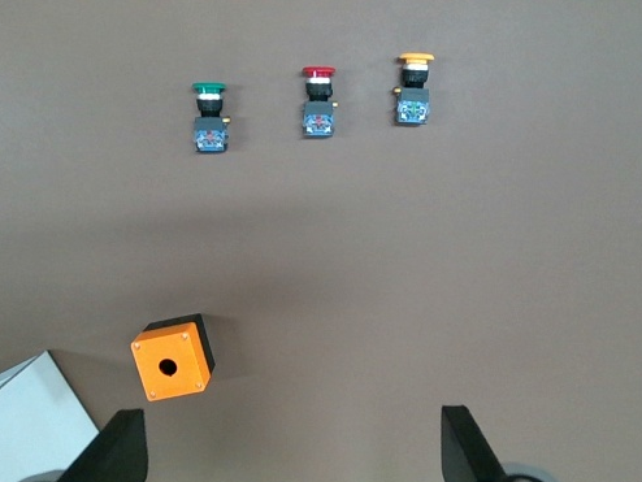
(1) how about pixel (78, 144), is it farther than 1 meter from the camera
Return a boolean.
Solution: false
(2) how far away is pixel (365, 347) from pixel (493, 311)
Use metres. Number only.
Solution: 0.171
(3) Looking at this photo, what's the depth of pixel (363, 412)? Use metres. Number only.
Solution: 0.680
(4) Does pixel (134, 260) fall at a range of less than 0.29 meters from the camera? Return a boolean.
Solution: false
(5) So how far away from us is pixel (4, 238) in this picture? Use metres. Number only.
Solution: 0.631
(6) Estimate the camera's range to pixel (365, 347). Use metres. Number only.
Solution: 0.659
